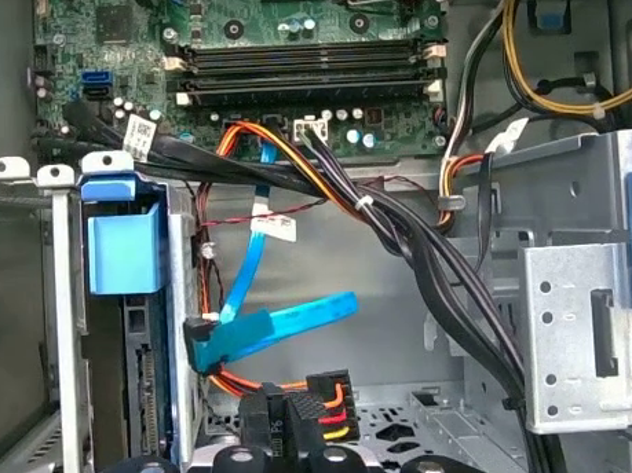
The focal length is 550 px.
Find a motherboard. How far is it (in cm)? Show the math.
Location: (198, 10)
Opposite edges: (36, 17), (444, 17)
Size in the image = 444 - 36 = 408 px
Physical size ≈ 24.4 cm
Distance = focal length * physical size / size in the image = 550 * 24.4 / 408 = 32.9 cm
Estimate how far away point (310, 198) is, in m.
0.296
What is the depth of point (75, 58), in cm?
32.5
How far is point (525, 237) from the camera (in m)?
0.243
